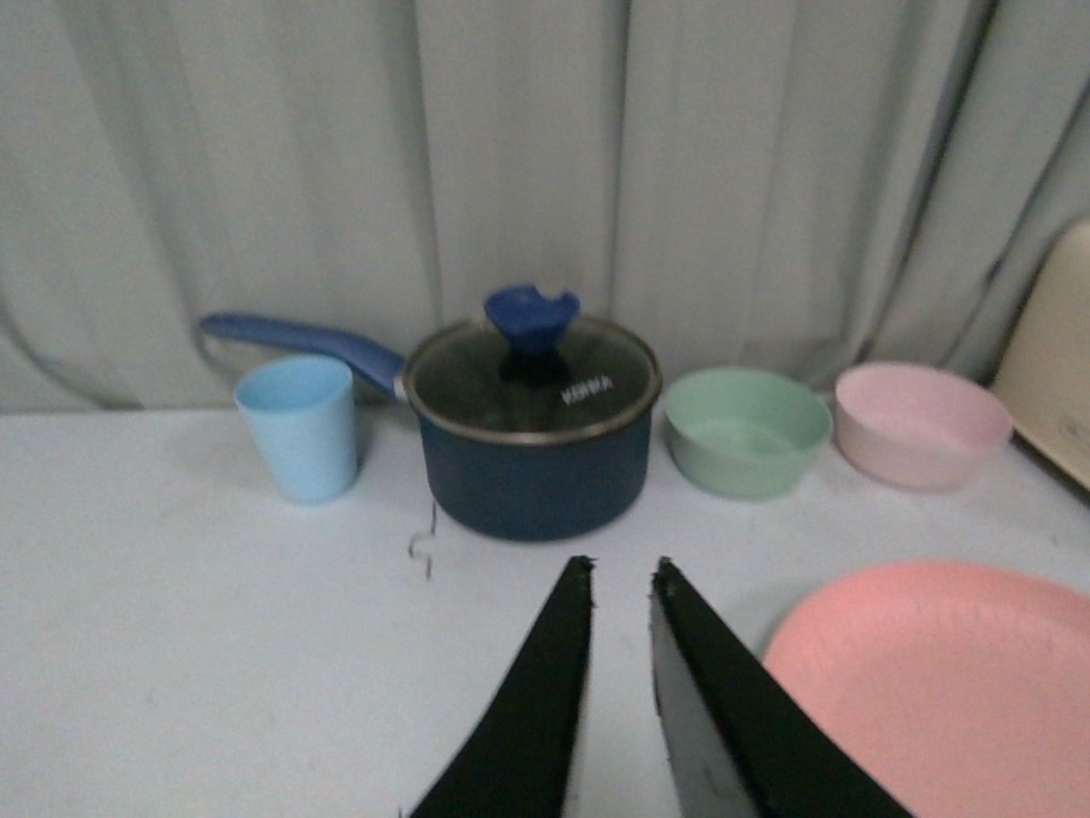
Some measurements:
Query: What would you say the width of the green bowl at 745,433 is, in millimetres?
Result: 113
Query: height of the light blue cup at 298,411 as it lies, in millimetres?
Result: 83
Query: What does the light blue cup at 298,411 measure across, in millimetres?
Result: 68
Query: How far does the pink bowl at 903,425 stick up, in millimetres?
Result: 41
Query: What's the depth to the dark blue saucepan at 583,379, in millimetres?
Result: 431
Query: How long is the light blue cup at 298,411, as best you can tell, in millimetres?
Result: 105
